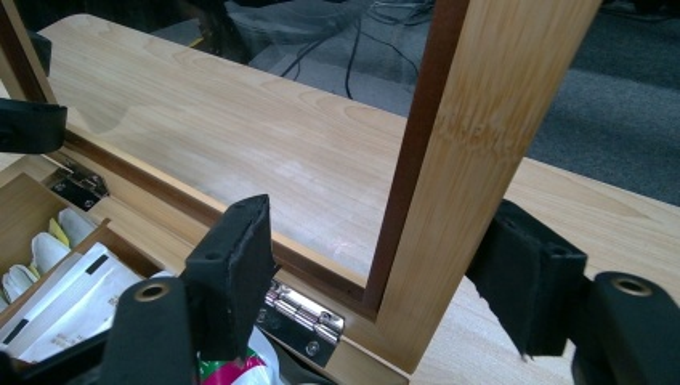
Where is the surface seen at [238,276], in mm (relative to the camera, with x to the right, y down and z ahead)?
(-21, 17, 71)

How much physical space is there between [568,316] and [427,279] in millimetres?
34

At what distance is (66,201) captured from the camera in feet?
0.589

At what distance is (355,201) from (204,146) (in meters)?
0.138

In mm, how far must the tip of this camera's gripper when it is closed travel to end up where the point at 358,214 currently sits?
132

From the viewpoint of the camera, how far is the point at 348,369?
120 mm

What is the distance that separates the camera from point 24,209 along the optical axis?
19.2cm

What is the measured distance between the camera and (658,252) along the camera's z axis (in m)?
0.215

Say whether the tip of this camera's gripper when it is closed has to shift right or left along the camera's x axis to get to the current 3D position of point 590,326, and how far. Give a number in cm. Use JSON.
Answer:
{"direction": "right", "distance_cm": 3.8}

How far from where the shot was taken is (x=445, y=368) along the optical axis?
0.185m

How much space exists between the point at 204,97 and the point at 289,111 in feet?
0.288

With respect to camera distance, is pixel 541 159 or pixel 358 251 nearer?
pixel 358 251

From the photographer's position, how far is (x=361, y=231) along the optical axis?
23.5 centimetres

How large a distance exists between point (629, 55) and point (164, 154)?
176.5 cm

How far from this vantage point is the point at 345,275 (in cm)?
12.2

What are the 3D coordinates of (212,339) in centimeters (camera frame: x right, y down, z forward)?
(-2.5, 2.9, 6.9)

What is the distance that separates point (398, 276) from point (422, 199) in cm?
3.8

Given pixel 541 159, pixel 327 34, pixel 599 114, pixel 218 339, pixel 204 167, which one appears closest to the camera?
pixel 218 339

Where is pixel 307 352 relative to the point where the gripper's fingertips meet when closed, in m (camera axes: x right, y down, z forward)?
(-0.020, 0.051, 0.014)

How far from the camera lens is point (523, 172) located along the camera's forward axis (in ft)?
0.845

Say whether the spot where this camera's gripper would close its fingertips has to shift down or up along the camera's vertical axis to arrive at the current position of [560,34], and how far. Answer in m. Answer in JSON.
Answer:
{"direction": "up", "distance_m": 0.028}

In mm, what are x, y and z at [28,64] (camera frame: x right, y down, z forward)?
(-151, -62, 168)

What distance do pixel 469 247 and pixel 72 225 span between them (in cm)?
21.2

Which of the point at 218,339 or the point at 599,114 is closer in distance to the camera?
the point at 218,339

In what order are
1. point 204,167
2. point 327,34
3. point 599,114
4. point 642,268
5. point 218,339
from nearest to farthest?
point 218,339 → point 642,268 → point 204,167 → point 599,114 → point 327,34

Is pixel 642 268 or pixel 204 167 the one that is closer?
pixel 642 268

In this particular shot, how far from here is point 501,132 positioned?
56 mm
